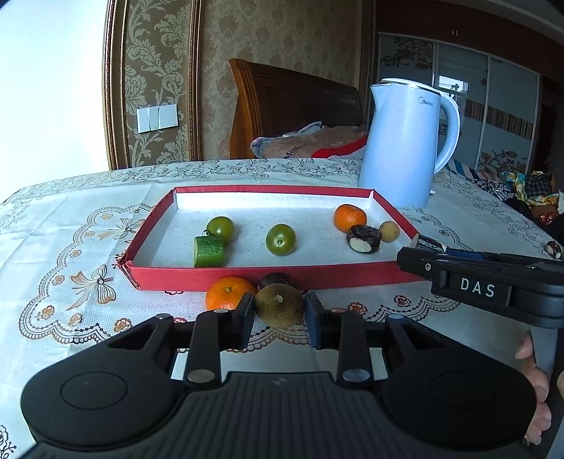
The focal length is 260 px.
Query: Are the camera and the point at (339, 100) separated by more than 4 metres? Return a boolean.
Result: False
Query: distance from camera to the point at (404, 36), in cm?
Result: The point at (404, 36) sits about 249.5 centimetres away.
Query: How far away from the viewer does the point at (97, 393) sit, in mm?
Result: Approximately 44 millimetres.
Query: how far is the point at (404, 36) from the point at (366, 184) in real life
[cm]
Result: Straight line: 360.5 centimetres.
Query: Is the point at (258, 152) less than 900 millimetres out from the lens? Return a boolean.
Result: False
